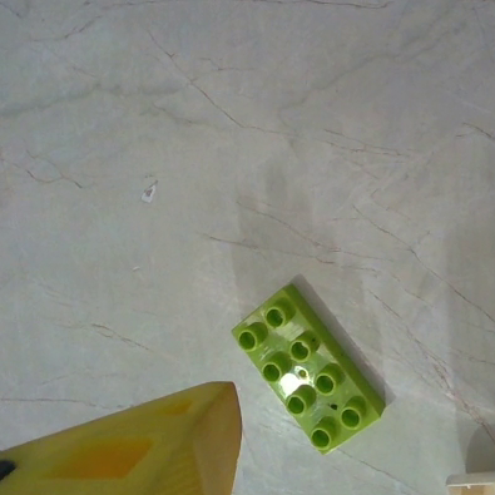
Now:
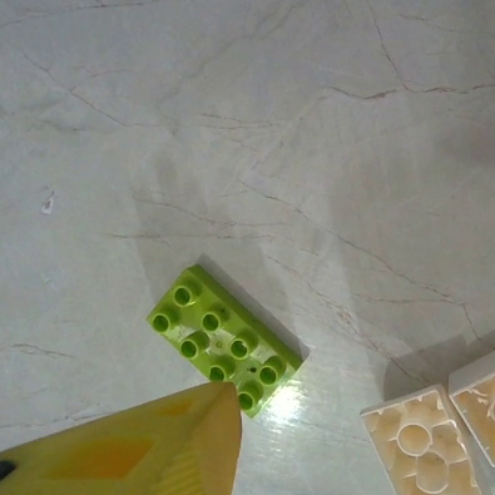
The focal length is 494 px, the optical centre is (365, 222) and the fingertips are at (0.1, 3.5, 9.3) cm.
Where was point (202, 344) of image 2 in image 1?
[285, 369]
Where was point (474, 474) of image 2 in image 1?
out of view
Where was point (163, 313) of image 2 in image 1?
[251, 331]
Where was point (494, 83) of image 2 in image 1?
out of view
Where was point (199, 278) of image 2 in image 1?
[293, 301]
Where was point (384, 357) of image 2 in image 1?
[474, 421]
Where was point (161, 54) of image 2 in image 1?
[293, 59]
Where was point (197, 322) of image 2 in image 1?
[285, 347]
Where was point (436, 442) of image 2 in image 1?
out of view
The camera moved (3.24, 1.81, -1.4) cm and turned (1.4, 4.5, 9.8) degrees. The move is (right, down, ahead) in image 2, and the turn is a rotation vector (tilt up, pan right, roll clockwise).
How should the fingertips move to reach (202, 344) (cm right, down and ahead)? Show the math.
Same point in image 1: (285, 369)
Lens distortion: small
Corrected for the turn = (285, 369) rotated by (-1.4, -4.5, -9.8) degrees = (272, 399)
Parallax in x = 272 - 202 = 70 px
Pixels from centre = 272 - 365 = -93 px
Depth = (focal length * move right - pixels from centre * move ahead) / parallax = (494 * 3.24 - (-93) * (-1.4)) / 70 = (1600.56 - 130.2) / 70 = 1470.36 / 70 = 21.0 cm
Right of the camera = (x - centre x) * depth / focal length = (202 - 365) * 21.0 / 494 = -6.9 cm
Down from the camera = (y - centre y) * depth / focal length = (344 - 222) * 21.0 / 494 = 5.2 cm
From the fingertips = (right, down, depth) - fingertips = (-6.9, 5.2, 21.0) - (0.1, 3.5, 9.3) = (-7.0, 1.7, 11.7) cm
Between the fingers? no
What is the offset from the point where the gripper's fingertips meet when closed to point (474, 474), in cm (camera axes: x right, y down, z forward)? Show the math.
Same point in image 1: out of view, so can't triangulate
Depth ~ 18.3 cm
Right of the camera = (x - centre x) * depth / focal length = (474 - 365) * 18.3 / 494 = 4.0 cm
Down from the camera = (y - centre y) * depth / focal length = (474 - 222) * 18.3 / 494 = 9.3 cm
From the fingertips = (right, down, depth) - fingertips = (4.0, 9.3, 18.3) - (0.1, 3.5, 9.3) = (3.9, 5.8, 9.0) cm
Between the fingers? no
